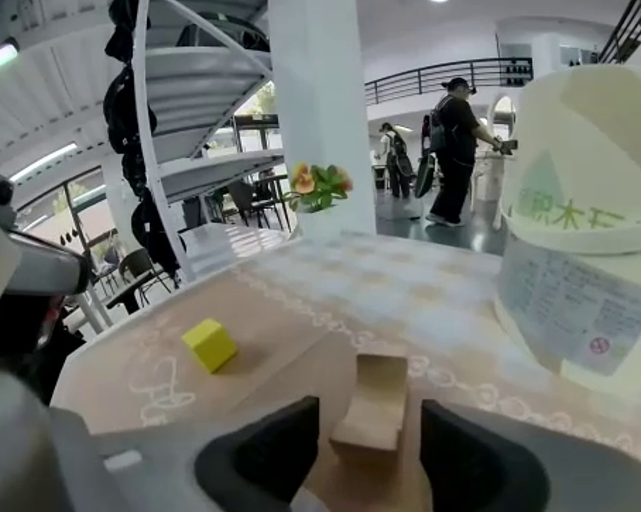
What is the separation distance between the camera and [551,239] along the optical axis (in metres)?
0.079

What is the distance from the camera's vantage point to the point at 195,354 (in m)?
0.154

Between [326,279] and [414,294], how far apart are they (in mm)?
113

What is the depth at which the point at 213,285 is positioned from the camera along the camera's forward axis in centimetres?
33.5

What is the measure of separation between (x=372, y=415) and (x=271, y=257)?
0.348 metres

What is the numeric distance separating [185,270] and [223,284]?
1.454 ft

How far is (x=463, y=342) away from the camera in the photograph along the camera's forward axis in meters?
0.127

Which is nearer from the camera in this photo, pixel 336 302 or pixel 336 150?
pixel 336 302

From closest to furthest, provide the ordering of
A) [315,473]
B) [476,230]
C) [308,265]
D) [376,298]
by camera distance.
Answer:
[315,473] < [376,298] < [308,265] < [476,230]

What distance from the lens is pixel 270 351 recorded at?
17.0cm

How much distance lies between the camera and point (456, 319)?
151 millimetres

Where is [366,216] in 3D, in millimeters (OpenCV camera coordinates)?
(178, -161, 841)

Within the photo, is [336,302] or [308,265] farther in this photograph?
[308,265]

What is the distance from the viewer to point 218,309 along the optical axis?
25.9cm

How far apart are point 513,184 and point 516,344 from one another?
0.125m

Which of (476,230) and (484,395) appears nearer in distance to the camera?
(484,395)

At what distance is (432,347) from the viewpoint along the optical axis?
13.1 centimetres

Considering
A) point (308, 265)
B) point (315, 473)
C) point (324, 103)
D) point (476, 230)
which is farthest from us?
point (476, 230)

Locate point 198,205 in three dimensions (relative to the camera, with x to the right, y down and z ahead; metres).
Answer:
(-1.481, -0.639, 2.547)

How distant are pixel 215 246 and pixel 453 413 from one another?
57.51 inches

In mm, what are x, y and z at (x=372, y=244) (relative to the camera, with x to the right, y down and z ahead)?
(89, -21, 368)

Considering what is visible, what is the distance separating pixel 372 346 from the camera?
0.490 ft

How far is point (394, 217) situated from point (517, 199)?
274.6 centimetres
